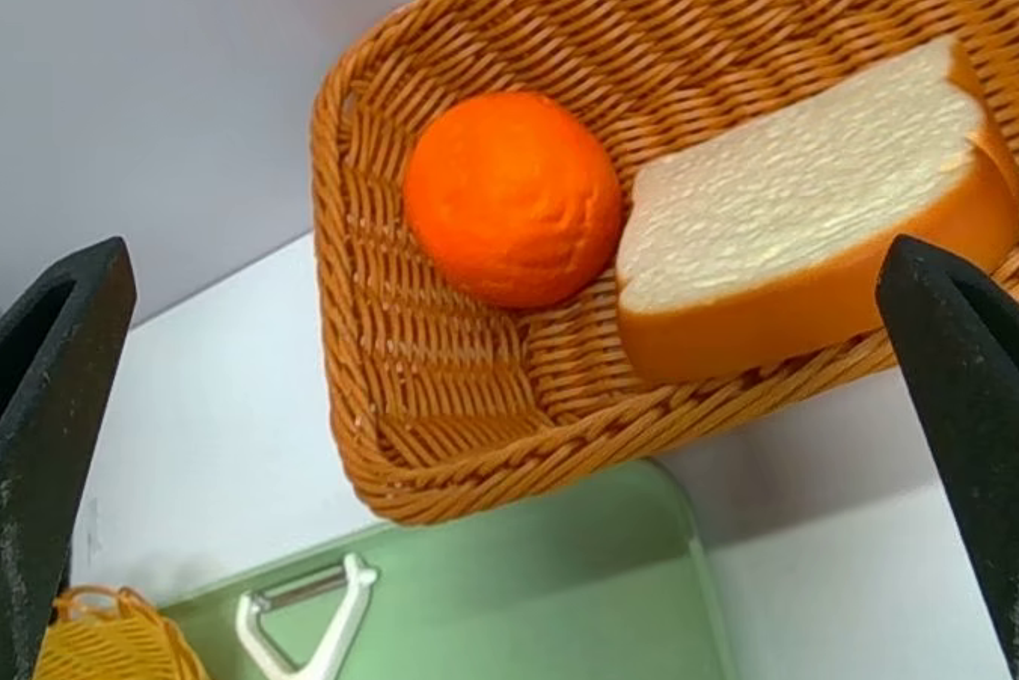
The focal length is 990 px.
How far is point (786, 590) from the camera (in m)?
0.313
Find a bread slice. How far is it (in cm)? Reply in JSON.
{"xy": [775, 208], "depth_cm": 25.8}
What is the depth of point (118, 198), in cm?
45.8
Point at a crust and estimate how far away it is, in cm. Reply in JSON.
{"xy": [728, 336], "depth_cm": 23.7}
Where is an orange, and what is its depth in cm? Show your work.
Pixel: (513, 196)
Opposite edges: (449, 109), (578, 289)
Apparent size = sqrt((578 - 449)^2 + (289 - 109)^2) = 221 px
Actual size ≈ 7.7 cm
Depth = focal length * actual size / apparent size = 990 * 7.7 / 221 = 34.5 cm
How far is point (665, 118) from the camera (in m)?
0.384
